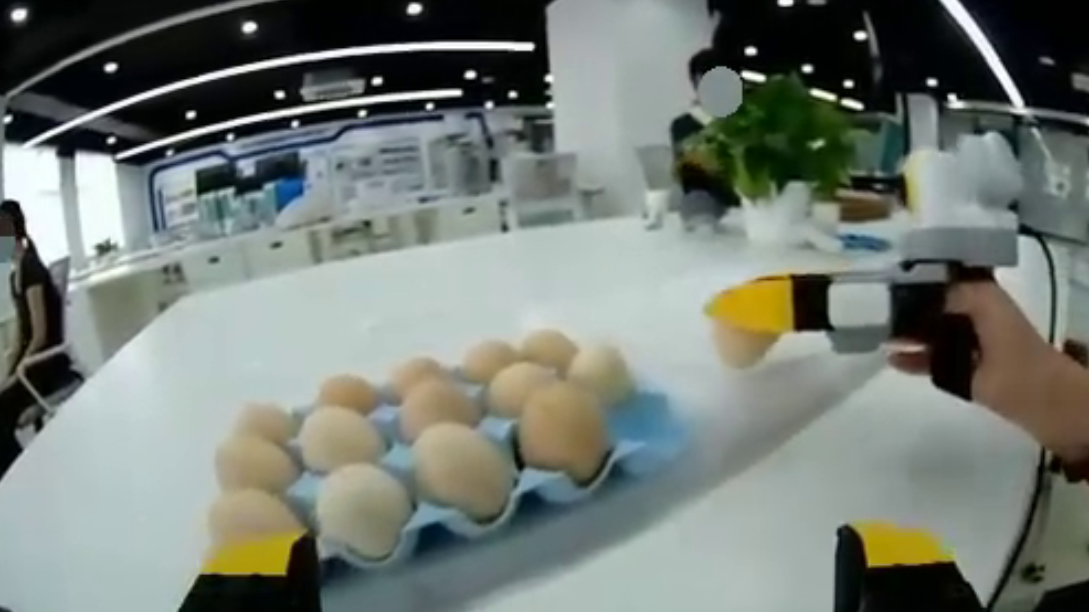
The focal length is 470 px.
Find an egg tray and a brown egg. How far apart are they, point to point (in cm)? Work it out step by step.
Egg tray: at (650, 438), depth ~ 22.9 cm
Brown egg: at (513, 385), depth ~ 24.0 cm
Offset in the image plane ~ 7.4 cm
Depth offset = 24.0 - 22.9 = 1.1 cm
Total distance = sqrt(offset in the image plane**2 + depth offset**2) = sqrt(7.4**2 + 1.1**2) = 7.5 cm
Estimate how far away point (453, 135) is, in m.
5.860
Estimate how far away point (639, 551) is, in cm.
18.7
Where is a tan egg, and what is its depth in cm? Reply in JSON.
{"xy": [464, 471], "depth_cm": 18.0}
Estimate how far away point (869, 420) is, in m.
0.260
